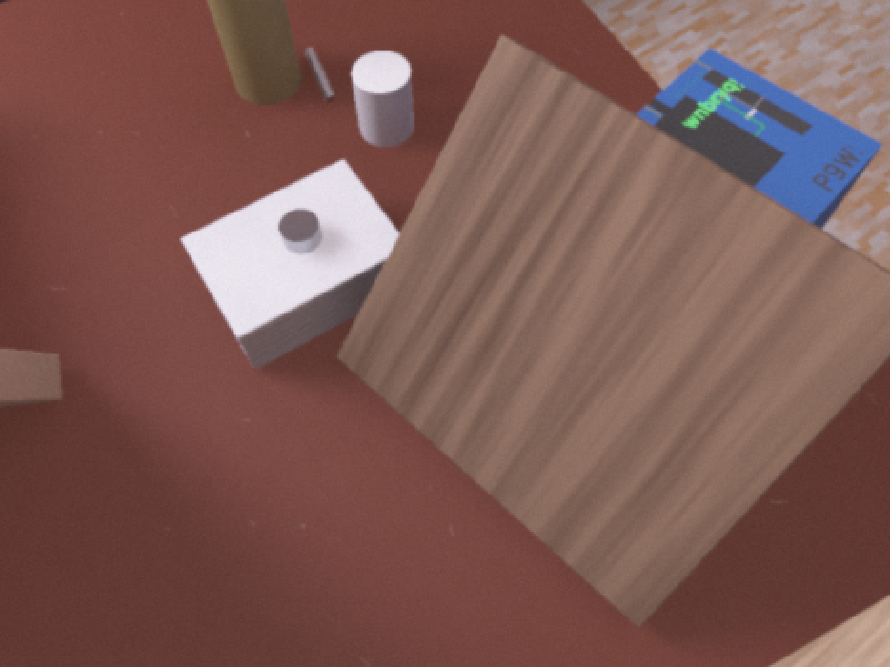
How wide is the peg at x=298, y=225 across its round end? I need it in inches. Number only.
0.6
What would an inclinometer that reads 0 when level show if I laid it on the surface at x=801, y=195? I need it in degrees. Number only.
0
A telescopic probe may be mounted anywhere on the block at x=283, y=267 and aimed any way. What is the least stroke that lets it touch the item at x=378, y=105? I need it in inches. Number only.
1.2
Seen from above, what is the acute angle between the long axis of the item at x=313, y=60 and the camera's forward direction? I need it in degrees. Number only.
20
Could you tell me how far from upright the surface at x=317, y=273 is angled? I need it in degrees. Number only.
90
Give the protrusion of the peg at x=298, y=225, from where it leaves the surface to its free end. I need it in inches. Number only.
0.3
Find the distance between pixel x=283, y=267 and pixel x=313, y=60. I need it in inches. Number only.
5.2
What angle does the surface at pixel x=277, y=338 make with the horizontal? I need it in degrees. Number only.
90
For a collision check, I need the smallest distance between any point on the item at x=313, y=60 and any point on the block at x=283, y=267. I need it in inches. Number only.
2.2
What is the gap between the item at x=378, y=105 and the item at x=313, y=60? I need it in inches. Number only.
0.7
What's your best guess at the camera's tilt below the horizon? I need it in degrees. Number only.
62
